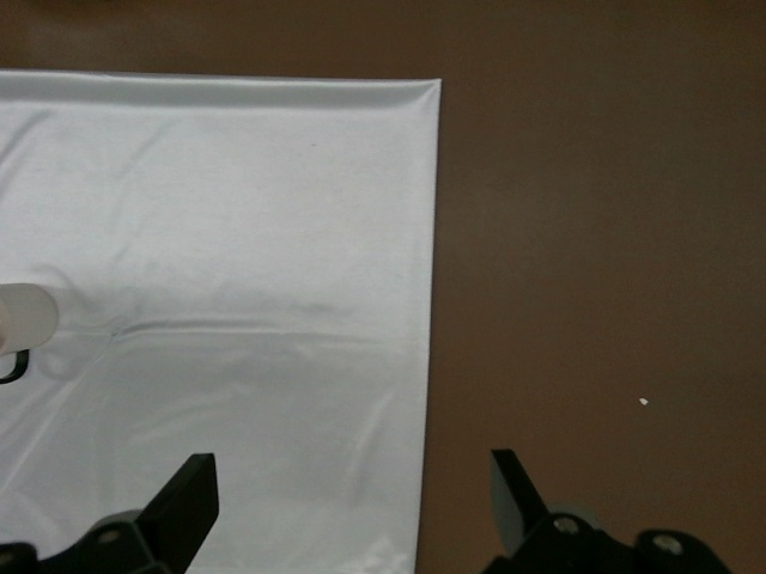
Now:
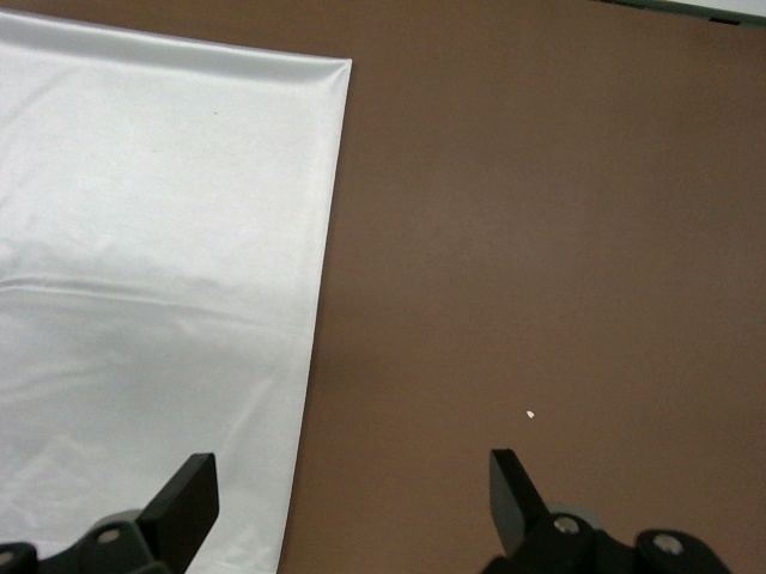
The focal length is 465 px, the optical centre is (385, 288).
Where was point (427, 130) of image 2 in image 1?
[518, 139]
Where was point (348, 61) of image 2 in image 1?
[438, 81]
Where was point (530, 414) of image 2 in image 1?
[644, 401]
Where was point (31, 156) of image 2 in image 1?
[144, 206]
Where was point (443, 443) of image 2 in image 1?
[561, 437]
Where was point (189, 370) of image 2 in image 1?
[312, 393]
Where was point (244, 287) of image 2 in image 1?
[357, 308]
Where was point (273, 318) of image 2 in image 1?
[387, 335]
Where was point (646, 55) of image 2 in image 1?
[727, 39]
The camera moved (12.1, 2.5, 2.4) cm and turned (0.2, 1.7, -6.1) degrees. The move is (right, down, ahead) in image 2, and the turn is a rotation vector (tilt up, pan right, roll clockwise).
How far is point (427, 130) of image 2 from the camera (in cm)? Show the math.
In image 1: (518, 139)
Lens distortion: small
Corrected for the turn = (518, 139) rotated by (-0.2, -1.7, 6.1) degrees = (518, 156)
Shift in x = 518 − 427 = 91 px
Pixels from centre = 518 − 385 = 133 px
Depth = (focal length × move right − pixels from centre × move ahead) ÷ shift = (465 × 12.1 − 133 × 2.4) ÷ 91 = (5626.5 − 319.2) ÷ 91 = 5307.3 ÷ 91 = 58.3 cm
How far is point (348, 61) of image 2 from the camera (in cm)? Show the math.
In image 1: (438, 81)
Lens distortion: small
Corrected for the turn = (438, 81) rotated by (-0.2, -1.7, 6.1) degrees = (445, 90)
Shift in x = 445 − 348 = 97 px
Pixels from centre = 445 − 385 = 60 px
Depth = (focal length × move right − pixels from centre × move ahead) ÷ shift = (465 × 12.1 − 60 × 2.4) ÷ 97 = (5626.5 − 144) ÷ 97 = 5482.5 ÷ 97 = 56.5 cm
